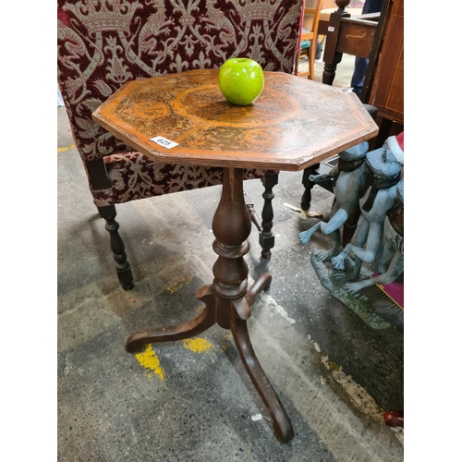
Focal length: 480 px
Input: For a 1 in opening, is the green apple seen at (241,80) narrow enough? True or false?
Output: false
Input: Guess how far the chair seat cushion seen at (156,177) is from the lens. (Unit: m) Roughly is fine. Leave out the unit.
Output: 1.18
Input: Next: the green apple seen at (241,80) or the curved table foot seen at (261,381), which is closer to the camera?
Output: green apple
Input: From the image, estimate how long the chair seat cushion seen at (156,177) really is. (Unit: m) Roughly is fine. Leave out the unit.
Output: 0.45
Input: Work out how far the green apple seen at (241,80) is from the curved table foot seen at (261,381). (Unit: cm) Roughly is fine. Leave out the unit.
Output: 62
